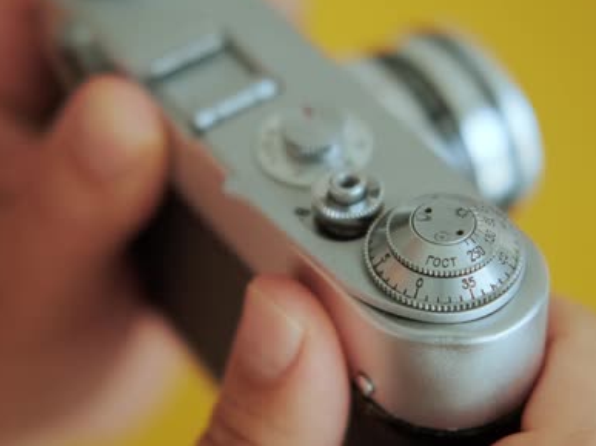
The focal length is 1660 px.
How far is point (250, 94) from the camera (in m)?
0.277
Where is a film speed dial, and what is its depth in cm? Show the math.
Pixel: (445, 257)
Opposite edges: (365, 249), (524, 265)
Size in pixels = √((524 − 365)² + (265 − 249)²) = 160 px
Actual size ≈ 2.3 cm
Distance = focal length × actual size / size in pixels = 1660 × 2.3 / 160 = 23.9 cm
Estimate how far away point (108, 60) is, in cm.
29.7
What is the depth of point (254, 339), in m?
0.247
